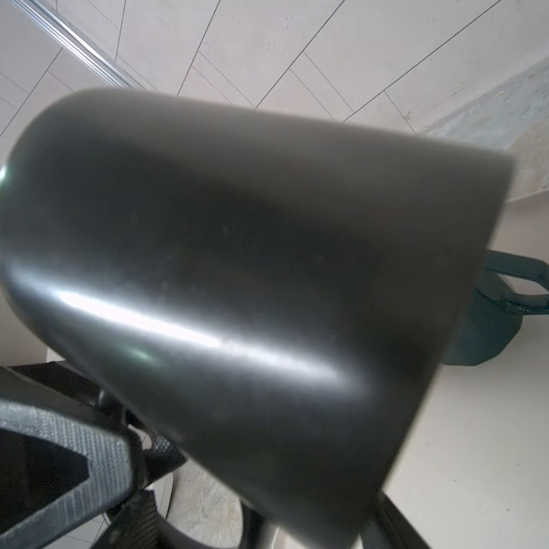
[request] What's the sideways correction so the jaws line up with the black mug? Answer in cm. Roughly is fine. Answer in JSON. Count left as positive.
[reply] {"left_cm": -17}
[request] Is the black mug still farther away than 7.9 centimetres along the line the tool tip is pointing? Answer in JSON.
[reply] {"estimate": true}
